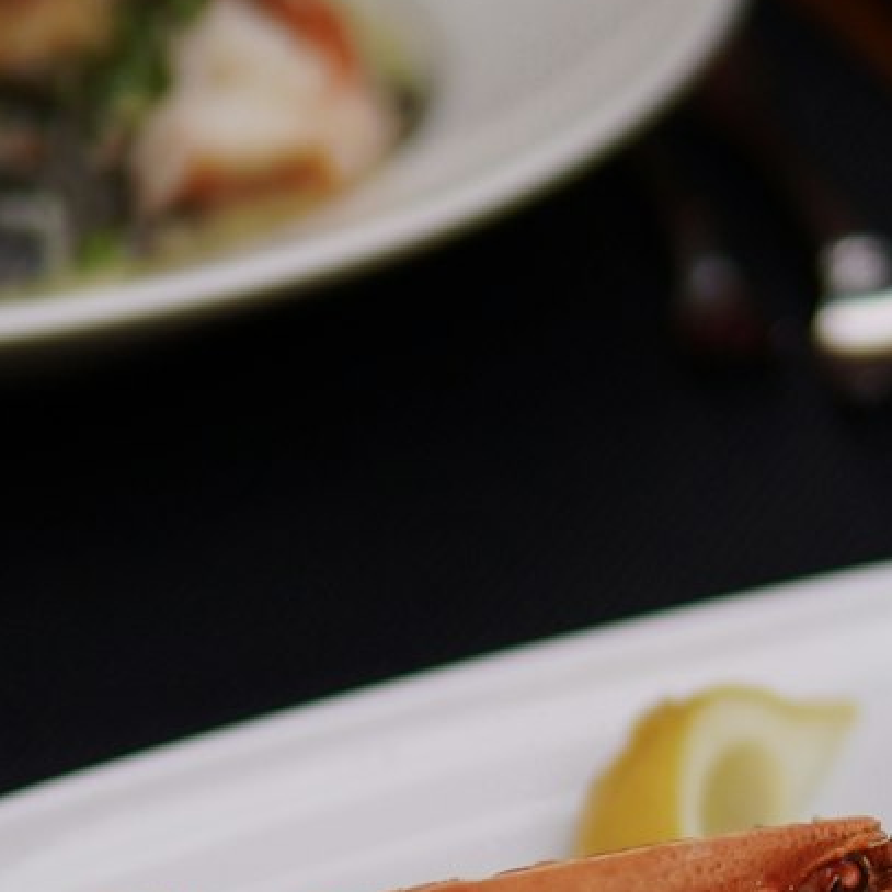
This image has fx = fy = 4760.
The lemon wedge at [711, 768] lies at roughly 71.1 cm from the camera.
